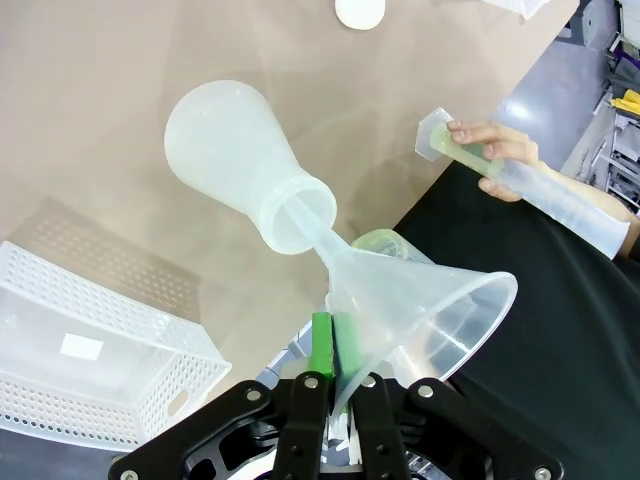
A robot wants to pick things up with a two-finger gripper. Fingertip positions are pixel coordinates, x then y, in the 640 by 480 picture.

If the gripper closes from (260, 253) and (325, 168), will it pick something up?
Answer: Yes

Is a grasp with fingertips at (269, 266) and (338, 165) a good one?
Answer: Yes

